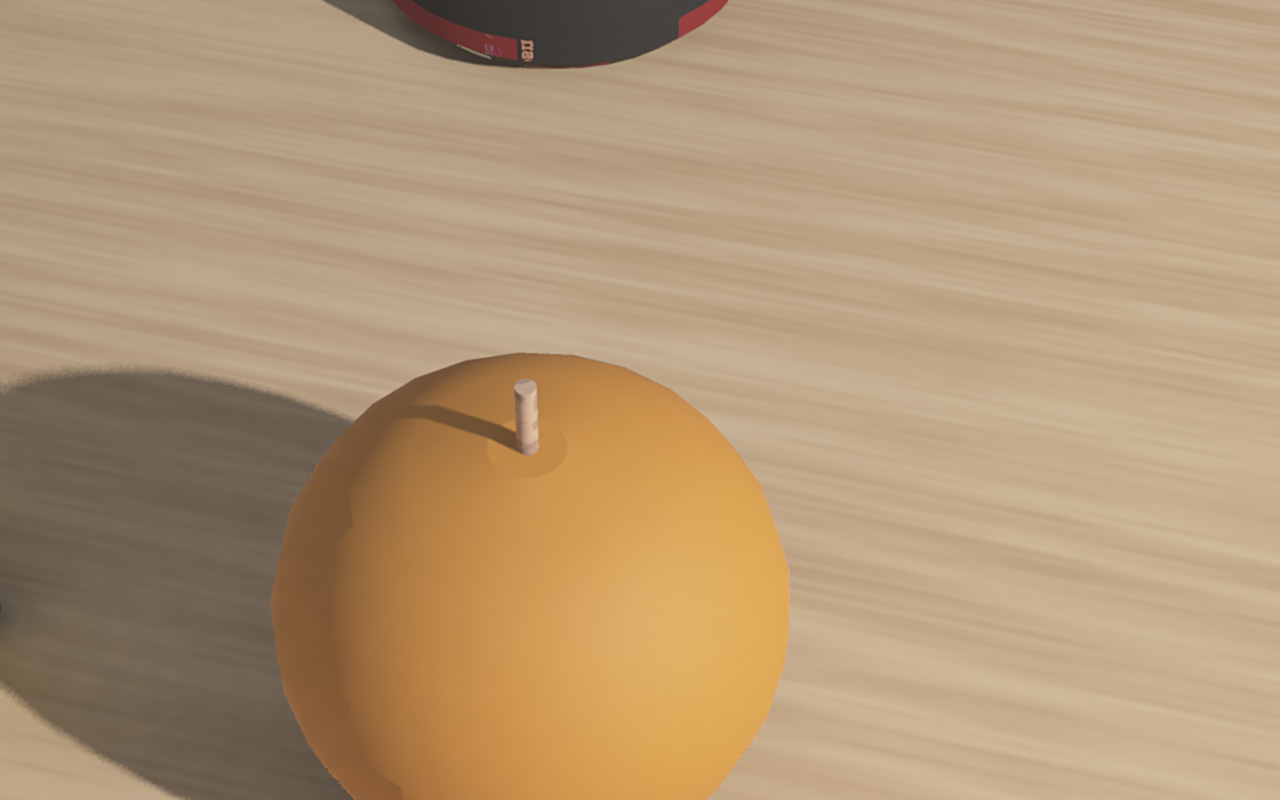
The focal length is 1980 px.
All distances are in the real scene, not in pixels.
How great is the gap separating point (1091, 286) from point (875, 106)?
0.191 ft

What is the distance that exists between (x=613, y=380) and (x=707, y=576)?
29mm

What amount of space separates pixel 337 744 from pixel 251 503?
3.03 inches

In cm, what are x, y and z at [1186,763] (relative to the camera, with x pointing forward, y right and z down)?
(27.1, 7.5, 5.0)

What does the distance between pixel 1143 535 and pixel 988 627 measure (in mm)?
31

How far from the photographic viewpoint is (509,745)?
0.221 metres

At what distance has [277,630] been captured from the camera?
239 mm

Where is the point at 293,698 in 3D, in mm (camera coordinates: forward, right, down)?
(238, -42, 36)

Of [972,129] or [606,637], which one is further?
[972,129]

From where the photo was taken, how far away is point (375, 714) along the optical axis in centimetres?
22.4

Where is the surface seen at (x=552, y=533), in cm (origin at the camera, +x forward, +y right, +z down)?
(22.2, -1.0, 1.5)

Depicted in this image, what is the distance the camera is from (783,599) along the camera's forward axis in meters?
0.241

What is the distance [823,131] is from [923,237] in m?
0.033

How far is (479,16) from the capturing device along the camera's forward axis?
1.187 feet

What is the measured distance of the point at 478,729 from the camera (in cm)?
22.0

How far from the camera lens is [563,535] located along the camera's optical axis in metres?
0.222

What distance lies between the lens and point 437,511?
224 millimetres

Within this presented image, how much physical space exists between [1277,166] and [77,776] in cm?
23.2

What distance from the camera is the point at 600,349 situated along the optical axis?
1.062 feet

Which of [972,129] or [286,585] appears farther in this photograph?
[972,129]
